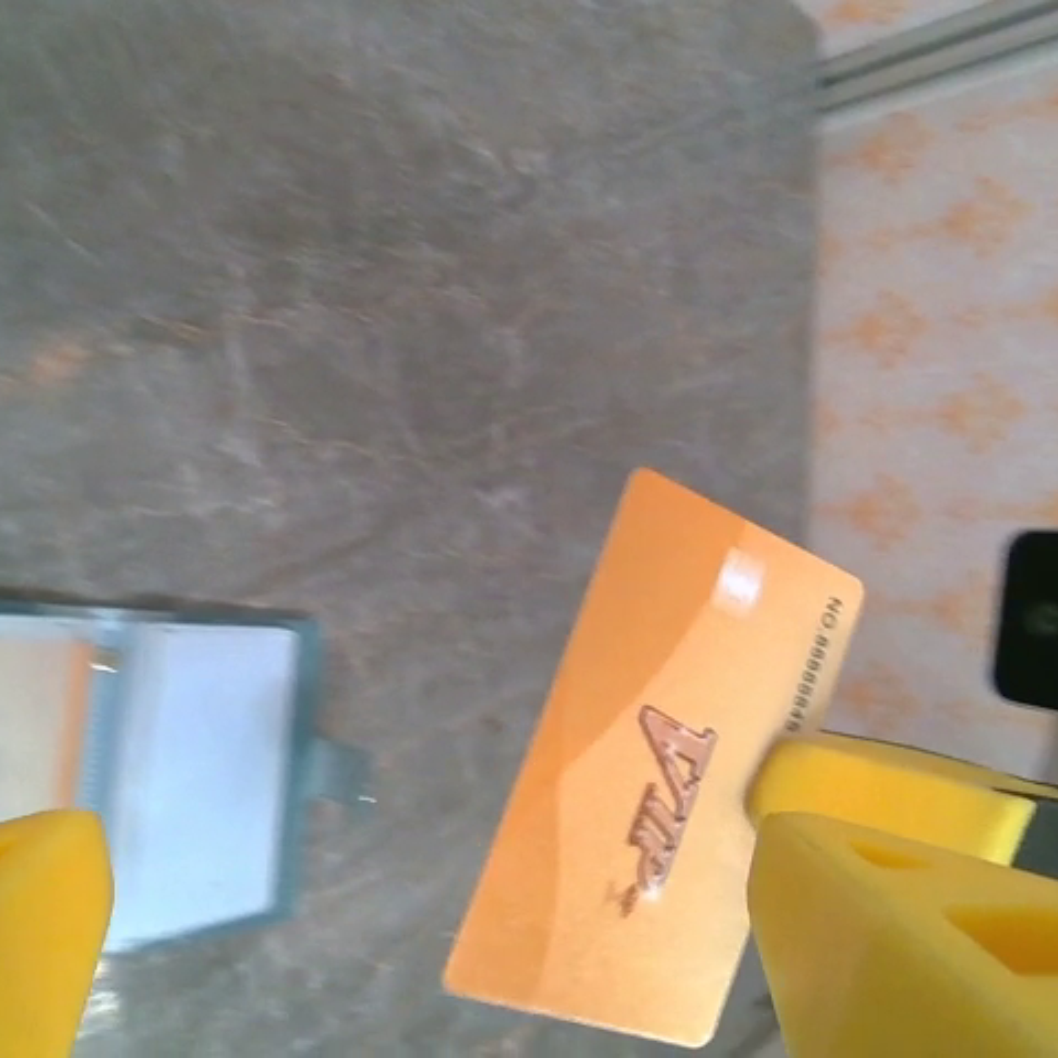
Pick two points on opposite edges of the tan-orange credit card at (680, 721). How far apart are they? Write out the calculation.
Physical span ~ 8.3 cm
Edge pixels: (573, 1018), (752, 525)
Apparent span = sqrt((752 - 573)**2 + (1018 - 525)**2) = 524 px
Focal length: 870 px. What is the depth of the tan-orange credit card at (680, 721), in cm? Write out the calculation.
Distance from the camera = focal length * physical span / apparent span = 870 * 8.3 / 524 = 13.8 cm
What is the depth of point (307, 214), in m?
0.309
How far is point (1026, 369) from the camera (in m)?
0.594
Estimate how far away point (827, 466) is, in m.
0.684
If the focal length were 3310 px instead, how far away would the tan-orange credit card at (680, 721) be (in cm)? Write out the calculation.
Distance from the camera = focal length * physical span / apparent span = 3310 * 8.3 / 524 = 52.4 cm
